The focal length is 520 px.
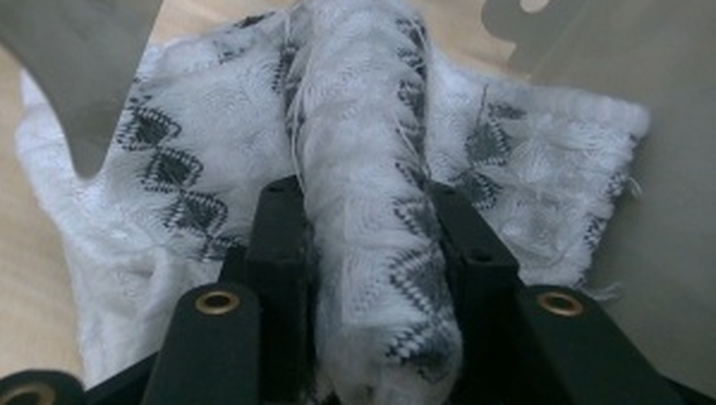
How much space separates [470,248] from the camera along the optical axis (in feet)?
0.265

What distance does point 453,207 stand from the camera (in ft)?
0.307

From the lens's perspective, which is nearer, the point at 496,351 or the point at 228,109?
the point at 496,351

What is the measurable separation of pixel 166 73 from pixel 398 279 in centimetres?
7.6

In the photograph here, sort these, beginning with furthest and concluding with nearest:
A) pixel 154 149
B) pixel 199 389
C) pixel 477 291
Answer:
pixel 154 149, pixel 477 291, pixel 199 389

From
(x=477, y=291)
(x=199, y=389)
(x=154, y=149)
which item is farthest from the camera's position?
(x=154, y=149)

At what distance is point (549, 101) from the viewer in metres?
0.129

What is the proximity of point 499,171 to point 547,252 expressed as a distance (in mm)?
21

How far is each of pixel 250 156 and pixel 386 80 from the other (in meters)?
0.031

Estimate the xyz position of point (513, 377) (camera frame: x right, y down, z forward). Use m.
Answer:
(0.021, 0.024, 0.074)

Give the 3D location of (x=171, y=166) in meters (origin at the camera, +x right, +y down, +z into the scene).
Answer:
(-0.037, -0.007, 0.100)

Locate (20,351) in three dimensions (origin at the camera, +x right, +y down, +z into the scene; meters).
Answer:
(-0.066, 0.029, 0.096)

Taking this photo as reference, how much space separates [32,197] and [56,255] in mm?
15

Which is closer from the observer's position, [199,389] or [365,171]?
[199,389]

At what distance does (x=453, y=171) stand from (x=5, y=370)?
0.327 feet

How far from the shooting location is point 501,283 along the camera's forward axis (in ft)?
0.254

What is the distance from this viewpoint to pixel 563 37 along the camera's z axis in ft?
0.553

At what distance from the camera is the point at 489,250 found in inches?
3.16

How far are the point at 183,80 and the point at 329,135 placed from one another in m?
0.045

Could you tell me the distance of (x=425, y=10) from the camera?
0.162 m

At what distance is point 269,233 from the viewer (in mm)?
81

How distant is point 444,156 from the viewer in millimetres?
119

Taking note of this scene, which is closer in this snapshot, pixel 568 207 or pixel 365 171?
pixel 365 171
